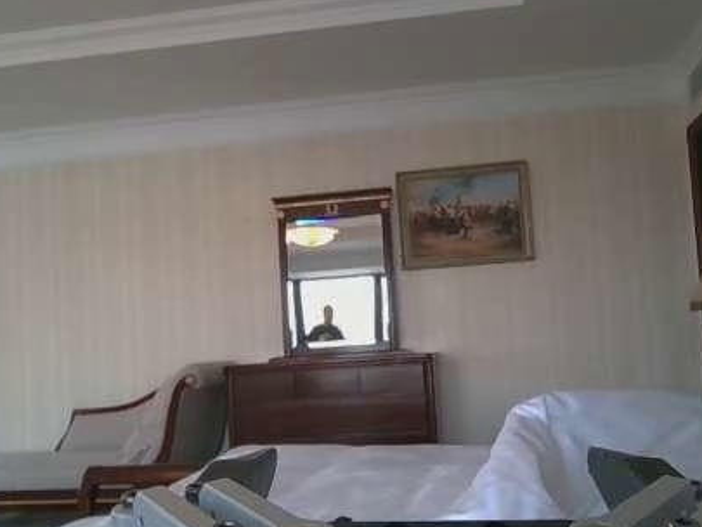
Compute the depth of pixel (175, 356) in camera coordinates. about 4.28 m
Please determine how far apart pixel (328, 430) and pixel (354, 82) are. about 1.98 m
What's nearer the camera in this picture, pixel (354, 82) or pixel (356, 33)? pixel (356, 33)
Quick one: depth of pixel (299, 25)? about 3.33 m
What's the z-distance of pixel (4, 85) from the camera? about 3.84 m
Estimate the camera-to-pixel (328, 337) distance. about 4.10 m
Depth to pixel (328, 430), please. about 3.60 m
